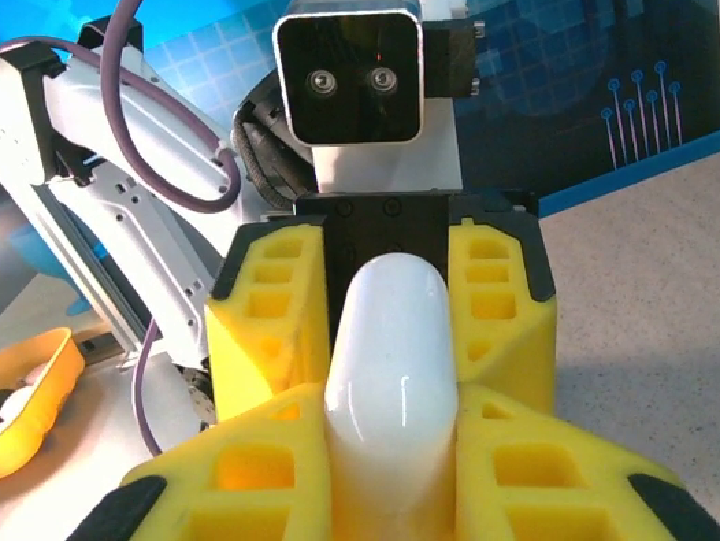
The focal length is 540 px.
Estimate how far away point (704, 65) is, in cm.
80.3
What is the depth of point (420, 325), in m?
0.088
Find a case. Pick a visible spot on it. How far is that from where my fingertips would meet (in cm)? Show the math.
Where the fingertips would meet: at (394, 416), depth ≈ 9.3 cm
Case: at (393, 349), depth ≈ 8.2 cm
Ahead = object depth - fingertip depth = 8.2 - 9.3 = -1.1 cm
Right of the fingertips ≈ 0.0 cm
Down from the fingertips ≈ -1.4 cm
Distance = √(ahead² + right² + down²) = √((-1.1)² + 0.0² + (-1.4)²) = 1.8 cm
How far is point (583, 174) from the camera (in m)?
0.852
